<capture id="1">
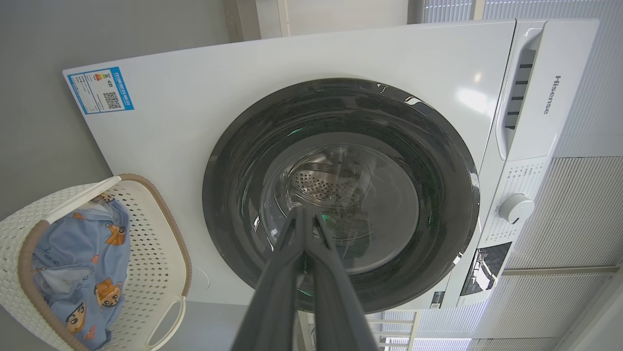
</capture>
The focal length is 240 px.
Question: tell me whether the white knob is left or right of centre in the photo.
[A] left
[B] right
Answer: B

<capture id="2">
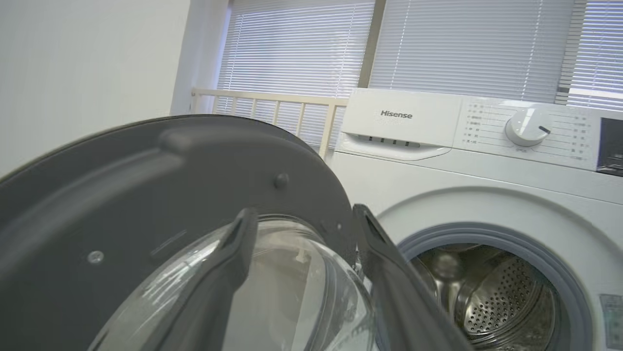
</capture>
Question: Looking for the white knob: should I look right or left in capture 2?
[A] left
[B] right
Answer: B

